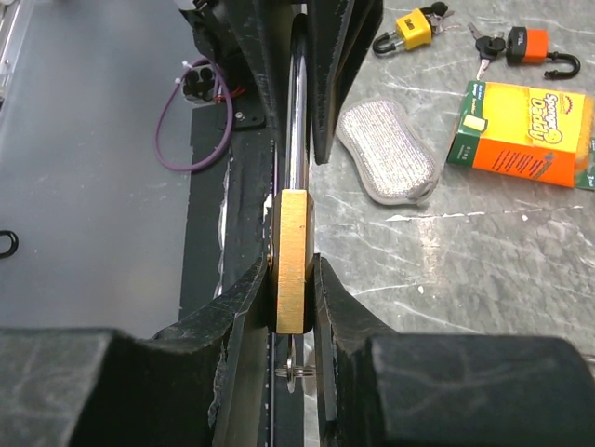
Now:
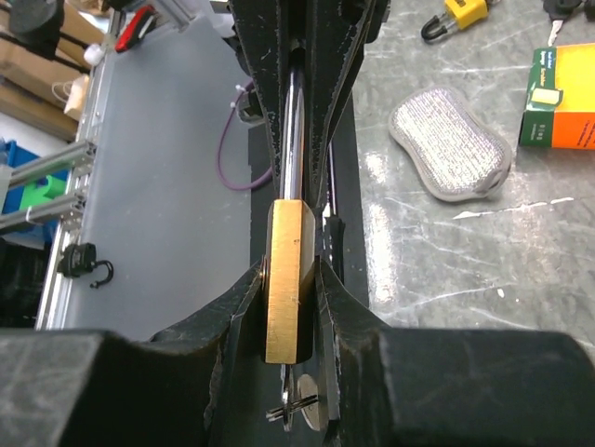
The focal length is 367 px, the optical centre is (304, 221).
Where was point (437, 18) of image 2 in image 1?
[388, 34]
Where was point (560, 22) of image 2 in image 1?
[487, 61]
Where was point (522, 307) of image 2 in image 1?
[437, 303]
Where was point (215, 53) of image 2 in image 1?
[160, 23]
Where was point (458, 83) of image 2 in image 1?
[401, 98]
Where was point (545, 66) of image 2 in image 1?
[476, 97]
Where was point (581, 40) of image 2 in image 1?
[502, 80]
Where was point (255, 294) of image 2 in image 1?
on the gripper
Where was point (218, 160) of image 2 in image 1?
[156, 136]
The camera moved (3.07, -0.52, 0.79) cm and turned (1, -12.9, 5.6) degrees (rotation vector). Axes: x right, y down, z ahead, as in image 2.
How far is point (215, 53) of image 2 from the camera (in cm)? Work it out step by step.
Same point in image 1: (160, 23)
Lens distortion: small
Corrected for the turn = (160, 23) rotated by (-1, 12.9, -5.6) degrees = (233, 53)
Shift in x = 233 - 215 = 18 px
Pixels from centre = 233 - 304 = -71 px
Depth = (focal length * move right - pixels from centre * move ahead) / shift = (367 * 3.07 - (-71) * 0.79) / 18 = (1126.69 - (-56.09)) / 18 = 1182.78 / 18 = 65.7 cm
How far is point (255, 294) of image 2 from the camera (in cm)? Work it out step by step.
Same point in image 1: it moves with the camera, so can't triangulate
Depth: about 10.8 cm
